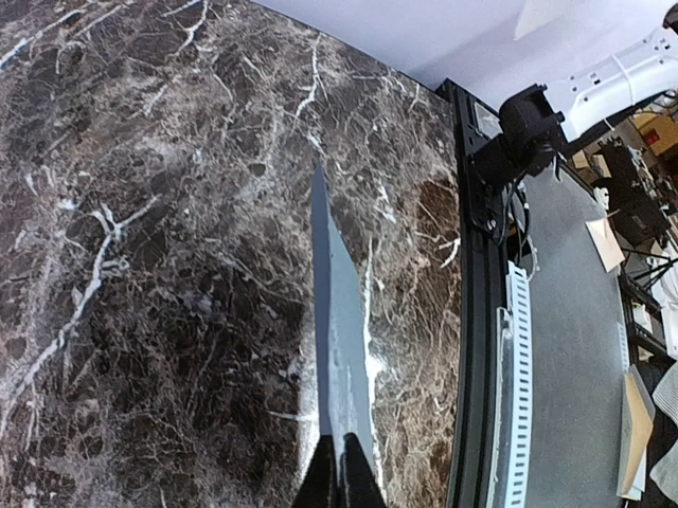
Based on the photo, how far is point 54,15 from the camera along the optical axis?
277 millimetres

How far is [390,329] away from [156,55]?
368mm

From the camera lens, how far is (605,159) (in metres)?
2.709

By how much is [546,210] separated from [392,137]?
320 millimetres

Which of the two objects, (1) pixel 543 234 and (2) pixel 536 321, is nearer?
(2) pixel 536 321

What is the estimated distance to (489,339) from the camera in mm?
368

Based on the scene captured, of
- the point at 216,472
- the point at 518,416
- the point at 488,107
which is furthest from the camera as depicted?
the point at 488,107

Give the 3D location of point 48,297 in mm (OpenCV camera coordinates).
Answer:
(-198, 30, 201)

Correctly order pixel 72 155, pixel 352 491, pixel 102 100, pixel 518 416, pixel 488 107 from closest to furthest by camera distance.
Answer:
pixel 352 491 < pixel 72 155 < pixel 102 100 < pixel 518 416 < pixel 488 107

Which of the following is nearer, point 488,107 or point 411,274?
point 411,274

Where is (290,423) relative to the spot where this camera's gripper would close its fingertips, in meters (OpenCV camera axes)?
(-0.031, 0.069, 0.154)

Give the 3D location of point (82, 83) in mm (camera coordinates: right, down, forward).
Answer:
(-241, -167, 268)

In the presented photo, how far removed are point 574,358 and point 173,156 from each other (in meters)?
0.561

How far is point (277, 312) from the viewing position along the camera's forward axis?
0.276 m

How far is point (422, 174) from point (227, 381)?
0.318m

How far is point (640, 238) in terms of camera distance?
2.805 metres

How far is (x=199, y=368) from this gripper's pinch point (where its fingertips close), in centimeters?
17.1

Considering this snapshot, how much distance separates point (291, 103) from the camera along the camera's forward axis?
1.220 feet

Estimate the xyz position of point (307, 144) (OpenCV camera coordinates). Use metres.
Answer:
(-0.023, -0.113, 0.358)

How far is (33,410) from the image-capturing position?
0.168 meters

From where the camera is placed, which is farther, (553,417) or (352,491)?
(553,417)

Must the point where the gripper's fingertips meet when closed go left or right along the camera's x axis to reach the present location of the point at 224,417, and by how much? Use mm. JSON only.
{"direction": "left", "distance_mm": 76}

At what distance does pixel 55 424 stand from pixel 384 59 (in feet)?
2.103

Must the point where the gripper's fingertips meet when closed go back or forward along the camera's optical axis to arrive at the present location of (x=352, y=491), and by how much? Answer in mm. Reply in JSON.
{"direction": "back", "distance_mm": 29}

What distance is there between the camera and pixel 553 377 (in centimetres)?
39.2

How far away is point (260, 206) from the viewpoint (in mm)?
305

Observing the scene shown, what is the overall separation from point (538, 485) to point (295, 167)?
0.450m
